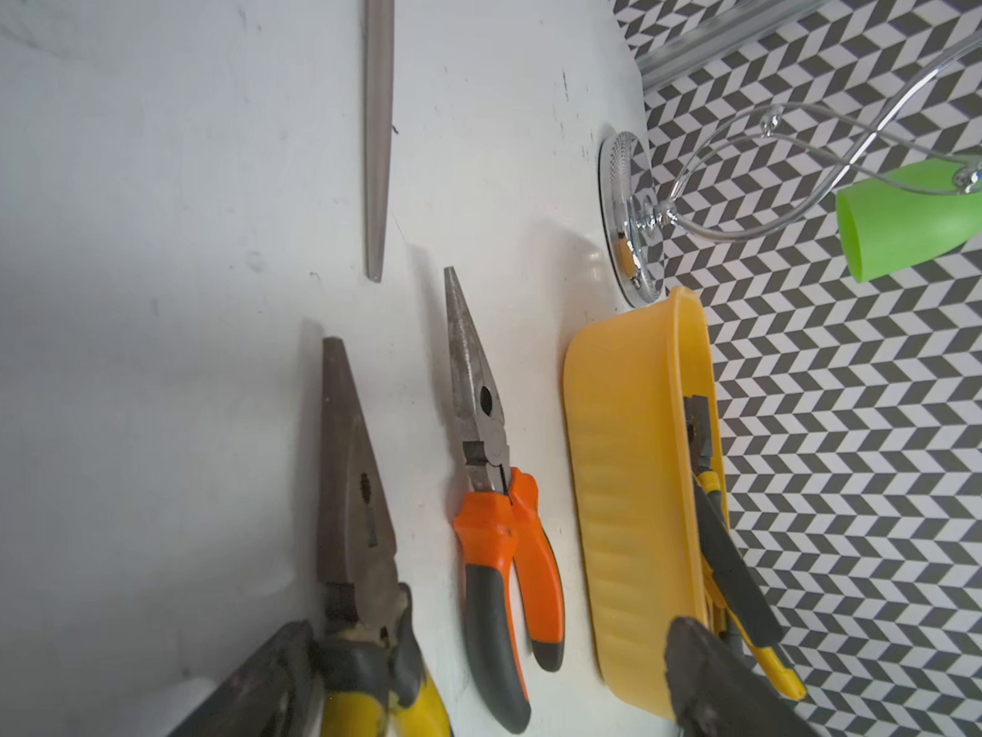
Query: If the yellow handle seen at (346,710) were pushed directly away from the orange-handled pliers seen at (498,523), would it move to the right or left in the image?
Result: left
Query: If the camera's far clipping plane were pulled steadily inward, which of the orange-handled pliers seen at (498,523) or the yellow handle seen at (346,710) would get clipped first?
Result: the orange-handled pliers
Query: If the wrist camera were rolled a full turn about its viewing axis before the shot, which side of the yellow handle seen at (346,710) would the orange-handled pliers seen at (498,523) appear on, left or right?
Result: right
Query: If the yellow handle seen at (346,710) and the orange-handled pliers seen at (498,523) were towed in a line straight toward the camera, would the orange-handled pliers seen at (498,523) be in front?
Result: no
